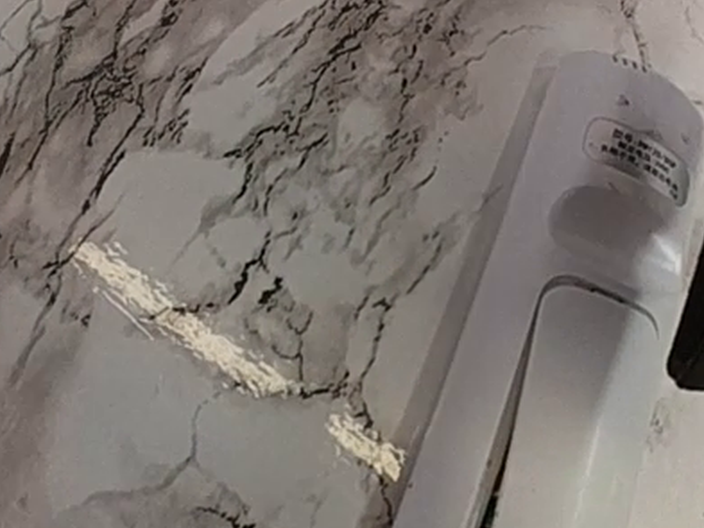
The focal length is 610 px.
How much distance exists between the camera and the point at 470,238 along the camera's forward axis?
5.34 inches

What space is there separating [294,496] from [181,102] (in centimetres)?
9.3

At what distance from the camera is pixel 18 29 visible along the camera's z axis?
0.140 meters

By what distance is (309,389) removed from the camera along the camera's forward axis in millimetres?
123

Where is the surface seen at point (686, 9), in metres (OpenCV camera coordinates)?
(0.108, -0.088, 0.168)

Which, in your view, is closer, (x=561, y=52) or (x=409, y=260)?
(x=409, y=260)

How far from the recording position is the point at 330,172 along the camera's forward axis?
5.38 inches

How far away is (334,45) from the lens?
147 mm

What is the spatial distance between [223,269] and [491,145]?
7.0 cm

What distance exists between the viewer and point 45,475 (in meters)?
0.112

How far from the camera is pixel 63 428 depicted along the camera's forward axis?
0.115 meters

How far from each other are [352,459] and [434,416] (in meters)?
0.019

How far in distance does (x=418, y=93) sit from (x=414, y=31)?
20 mm

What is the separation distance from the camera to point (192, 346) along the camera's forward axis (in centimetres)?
12.3

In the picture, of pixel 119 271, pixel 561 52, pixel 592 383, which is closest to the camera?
pixel 592 383

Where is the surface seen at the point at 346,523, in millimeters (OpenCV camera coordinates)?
(-2, 53, 116)

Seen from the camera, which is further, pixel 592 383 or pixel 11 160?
pixel 11 160

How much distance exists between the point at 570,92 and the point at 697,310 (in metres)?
0.077

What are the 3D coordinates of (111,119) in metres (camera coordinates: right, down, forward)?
(-0.058, -0.035, 0.135)

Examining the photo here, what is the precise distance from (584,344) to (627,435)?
0.020 meters

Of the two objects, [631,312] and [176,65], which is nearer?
[631,312]

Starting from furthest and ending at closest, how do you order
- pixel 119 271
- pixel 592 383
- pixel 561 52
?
pixel 561 52 > pixel 119 271 > pixel 592 383

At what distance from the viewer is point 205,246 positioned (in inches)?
5.08
